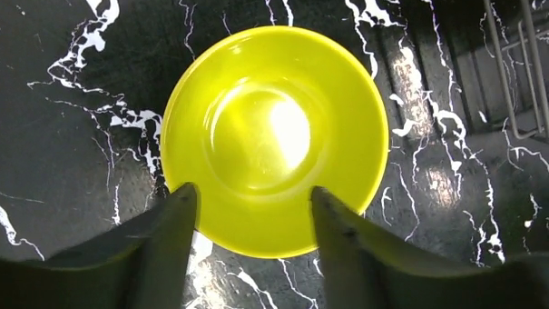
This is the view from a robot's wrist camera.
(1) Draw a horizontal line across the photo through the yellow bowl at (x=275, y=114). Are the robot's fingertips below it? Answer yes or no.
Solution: yes
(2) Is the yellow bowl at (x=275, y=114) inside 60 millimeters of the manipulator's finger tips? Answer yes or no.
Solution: no
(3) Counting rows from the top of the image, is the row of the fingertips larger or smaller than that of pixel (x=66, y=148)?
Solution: larger
